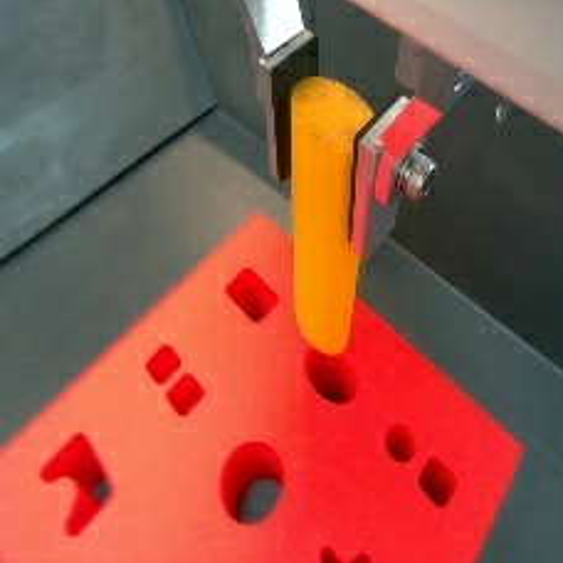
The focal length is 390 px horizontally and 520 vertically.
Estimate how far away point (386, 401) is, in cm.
23.9
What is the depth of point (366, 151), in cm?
11.0
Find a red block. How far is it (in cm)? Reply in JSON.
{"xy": [137, 477], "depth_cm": 21.9}
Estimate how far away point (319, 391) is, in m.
0.283
